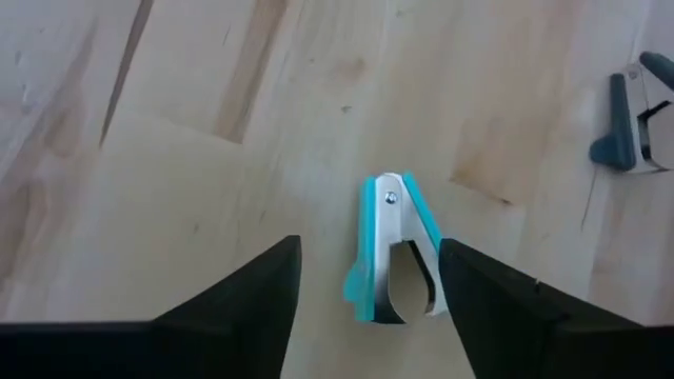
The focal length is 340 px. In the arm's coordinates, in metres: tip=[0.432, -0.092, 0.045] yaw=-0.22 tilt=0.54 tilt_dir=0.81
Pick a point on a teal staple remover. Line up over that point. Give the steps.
Teal staple remover: pixel (396, 221)
Going straight down, the gripper lands at: (365, 250)
Error right in the picture ≈ 0.012 m
Error up in the picture ≈ 0.009 m
Picture right, in the arm's axes = (cos(yaw), sin(yaw)) = (cos(-0.22), sin(-0.22)) = (0.976, -0.218)
Picture up, in the arm's axes = (-sin(yaw), cos(yaw)) = (0.218, 0.976)
Move = error right · picture right + error up · picture up = 0.012 · (0.976, -0.218) + 0.009 · (0.218, 0.976) = (0.014, 0.006) m
Goal = tip + move = (0.432, -0.092) + (0.014, 0.006) = (0.446, -0.086) m
Length of the move = √(0.014² + 0.006²) = 0.015 m
Already lined up (within 0.02 m)? 0.015 < 0.02, so yes
